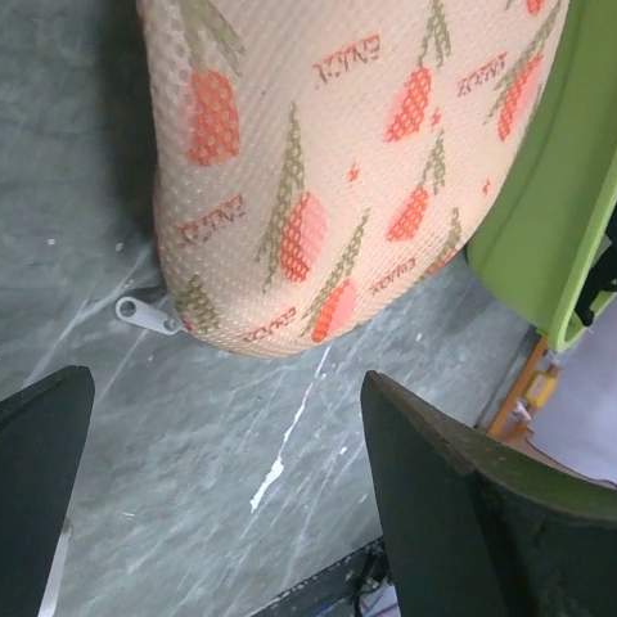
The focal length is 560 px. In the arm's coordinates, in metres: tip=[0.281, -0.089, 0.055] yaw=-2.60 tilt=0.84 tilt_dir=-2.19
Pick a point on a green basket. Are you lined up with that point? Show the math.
Green basket: pixel (531, 251)
Where the gripper would land if lowered vertically: (116, 302)
Offset right in the image ~ 0.236 m
Offset up in the image ~ -0.046 m (measured parallel to the ground, though from here the point appears above the landing spot)
Image right, in the arm's axes = (cos(yaw), sin(yaw)) = (cos(-2.60), sin(-2.60)) = (-0.857, -0.516)
Image up, in the arm's axes = (-sin(yaw), cos(yaw)) = (0.516, -0.857)
Move = offset right * image right + offset up * image up = 0.236 * (-0.857, -0.516) + (-0.046) * (0.516, -0.857) = (-0.226, -0.082) m
Goal = tip + move = (0.281, -0.089) + (-0.226, -0.082) = (0.055, -0.171) m
Distance to move = sqrt((-0.226)**2 + (-0.082)**2) = 0.240 m
Lined up (within 0.02 m)? 0.240 >= 0.02, so no
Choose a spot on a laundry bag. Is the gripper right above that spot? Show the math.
Laundry bag: pixel (346, 108)
Where the gripper would land if lowered vertically: (116, 302)
Offset right in the image ~ 0.048 m
Offset up in the image ~ 0.062 m
Image right, in the arm's axes = (cos(yaw), sin(yaw)) = (cos(-2.60), sin(-2.60)) = (-0.857, -0.516)
Image up, in the arm's axes = (-sin(yaw), cos(yaw)) = (0.516, -0.857)
Move = offset right * image right + offset up * image up = 0.048 * (-0.857, -0.516) + 0.062 * (0.516, -0.857) = (-0.009, -0.078) m
Goal = tip + move = (0.281, -0.089) + (-0.009, -0.078) = (0.272, -0.167) m
Distance to move = sqrt((-0.009)**2 + (-0.078)**2) = 0.079 m
Lined up (within 0.02 m)? 0.079 >= 0.02, so no
